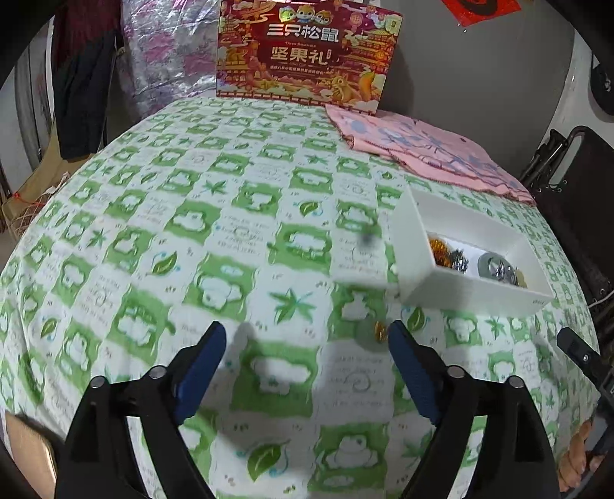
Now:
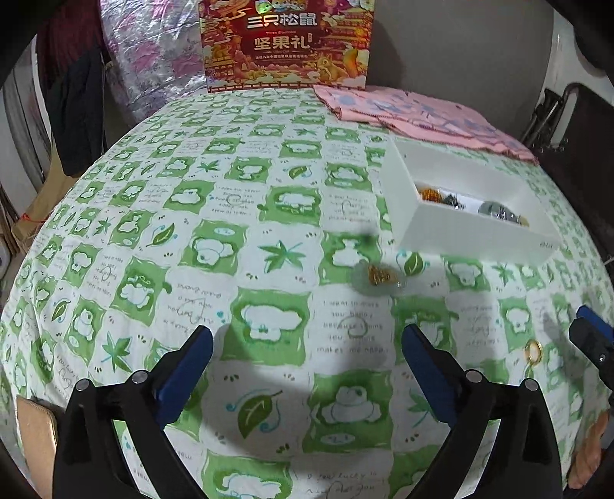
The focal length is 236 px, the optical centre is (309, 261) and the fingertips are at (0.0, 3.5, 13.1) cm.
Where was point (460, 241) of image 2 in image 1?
[462, 300]
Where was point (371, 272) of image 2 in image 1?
[378, 329]
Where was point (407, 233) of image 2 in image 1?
[415, 292]
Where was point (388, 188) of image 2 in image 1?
[398, 238]
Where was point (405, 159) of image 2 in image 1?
[418, 208]
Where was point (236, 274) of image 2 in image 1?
[244, 322]
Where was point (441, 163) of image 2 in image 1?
[450, 214]
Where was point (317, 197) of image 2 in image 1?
[328, 241]
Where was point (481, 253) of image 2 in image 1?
[477, 307]
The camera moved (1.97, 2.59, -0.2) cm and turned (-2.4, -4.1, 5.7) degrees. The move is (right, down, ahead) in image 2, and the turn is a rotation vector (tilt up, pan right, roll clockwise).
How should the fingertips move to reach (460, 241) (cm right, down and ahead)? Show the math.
Match in image 1: (462, 300)
Lens distortion: too large to triangulate
Depth by eye ~ 14.6 cm
Right of the camera ~ 11.0 cm
Down from the camera ~ -1.4 cm
Offset = (right, down, depth) - fingertips = (11.0, -1.4, 14.6) - (0.0, 3.5, 13.1) = (11.0, -4.9, 1.5) cm
Between the fingers? no
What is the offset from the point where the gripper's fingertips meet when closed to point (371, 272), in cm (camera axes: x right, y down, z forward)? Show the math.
Match in image 1: (378, 329)
Lens distortion: small
Corrected for the turn = (378, 329) rotated by (2.4, 4.1, -5.7) degrees = (402, 312)
Shift in y = 312 - 272 = 40 px
Pixels from centre = 312 - 261 = 51 px
Depth = (focal length * move down - pixels from centre * move ahead) / shift = (236 * 2.59 - 51 * (-0.2)) / 40 = (611.24 - (-10.2)) / 40 = 621.44 / 40 = 15.5 cm
Right of the camera = (x - centre x) * depth / focal length = (371 - 309) * 15.5 / 236 = 4.1 cm
Down from the camera = (y - centre y) * depth / focal length = (272 - 261) * 15.5 / 236 = 0.7 cm
Offset = (right, down, depth) - fingertips = (4.1, 0.7, 15.5) - (0.0, 3.5, 13.1) = (4.1, -2.8, 2.4) cm
Between the fingers? no
